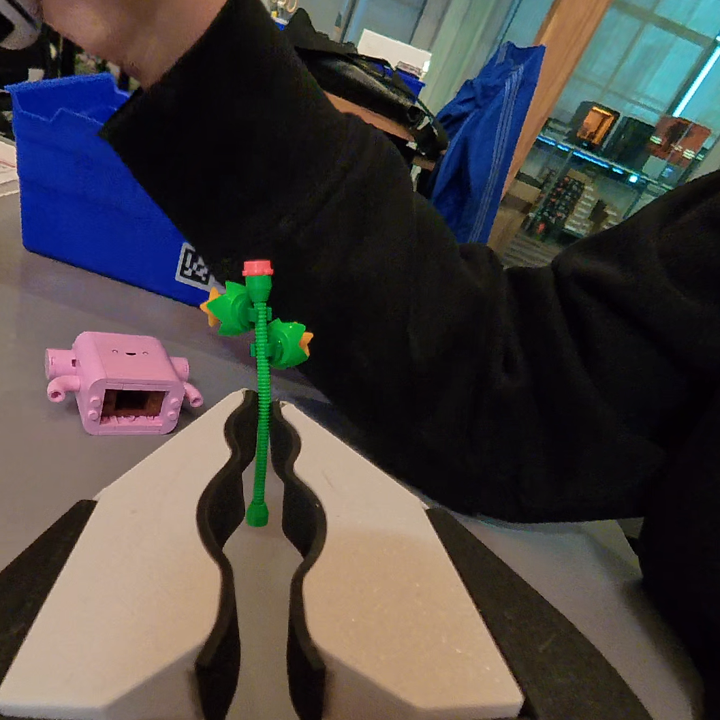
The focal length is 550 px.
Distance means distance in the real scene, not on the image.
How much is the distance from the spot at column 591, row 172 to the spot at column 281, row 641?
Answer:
I get 6.141 m.
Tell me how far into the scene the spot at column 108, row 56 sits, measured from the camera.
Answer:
0.262 m, roughly.
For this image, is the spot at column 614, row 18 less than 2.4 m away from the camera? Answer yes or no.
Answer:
No.
